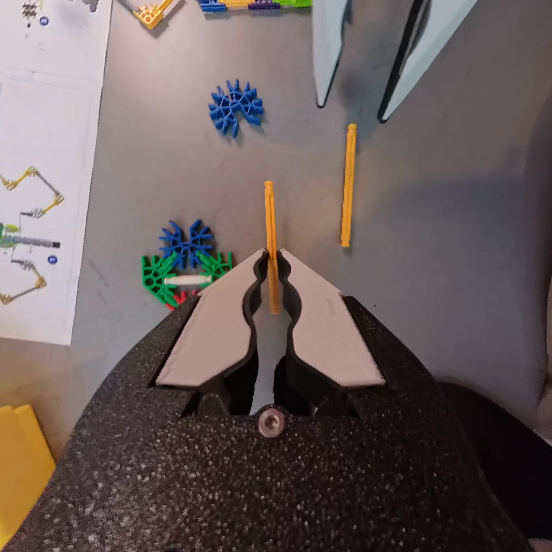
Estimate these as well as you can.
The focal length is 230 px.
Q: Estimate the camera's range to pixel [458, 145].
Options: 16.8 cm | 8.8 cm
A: 16.8 cm
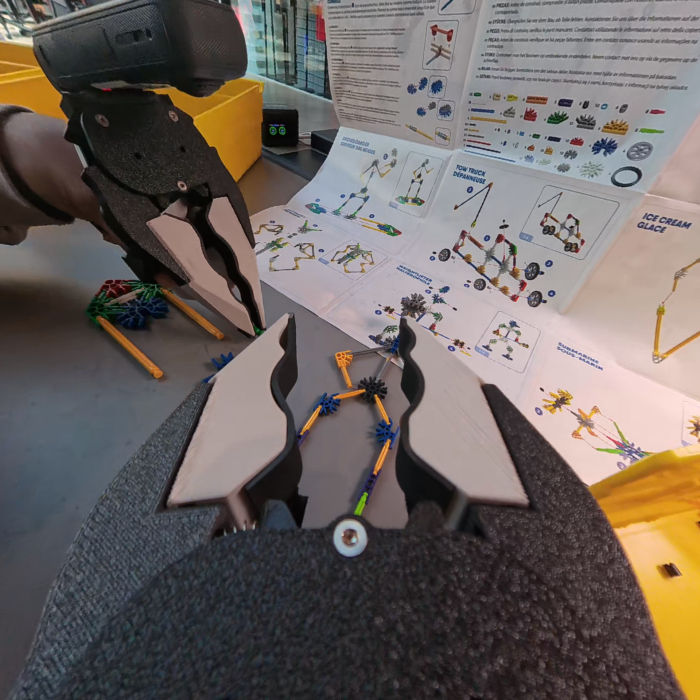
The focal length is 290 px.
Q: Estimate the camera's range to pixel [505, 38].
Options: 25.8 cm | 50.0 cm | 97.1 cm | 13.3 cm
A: 25.8 cm
